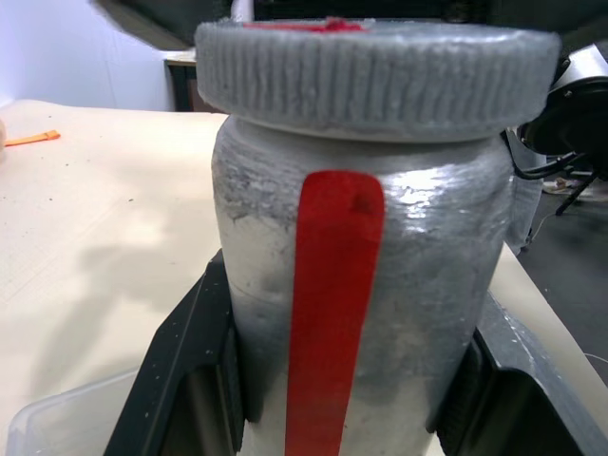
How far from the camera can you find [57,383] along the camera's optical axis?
21.8cm

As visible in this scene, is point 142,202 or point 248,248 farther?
point 142,202

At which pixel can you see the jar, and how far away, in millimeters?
(361, 313), 54 millimeters

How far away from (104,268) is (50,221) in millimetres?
112

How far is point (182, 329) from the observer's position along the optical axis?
62mm

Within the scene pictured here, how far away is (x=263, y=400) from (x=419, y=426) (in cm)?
2.8

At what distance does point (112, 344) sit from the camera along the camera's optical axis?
245 millimetres

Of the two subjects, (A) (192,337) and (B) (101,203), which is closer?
(A) (192,337)

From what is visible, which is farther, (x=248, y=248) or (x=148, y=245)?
(x=148, y=245)

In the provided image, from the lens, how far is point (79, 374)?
0.733ft

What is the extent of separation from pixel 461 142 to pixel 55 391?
0.832 ft

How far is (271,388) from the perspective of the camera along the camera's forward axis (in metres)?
0.06

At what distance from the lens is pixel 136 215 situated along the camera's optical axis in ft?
1.27

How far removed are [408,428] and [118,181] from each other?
0.46 m

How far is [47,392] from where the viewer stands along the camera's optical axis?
0.21 meters

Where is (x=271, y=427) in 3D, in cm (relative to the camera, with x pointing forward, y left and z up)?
(6.7, 0.6, -3.6)

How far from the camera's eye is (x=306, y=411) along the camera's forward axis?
0.06 metres

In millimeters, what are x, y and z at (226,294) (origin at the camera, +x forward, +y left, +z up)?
(68, 14, -12)
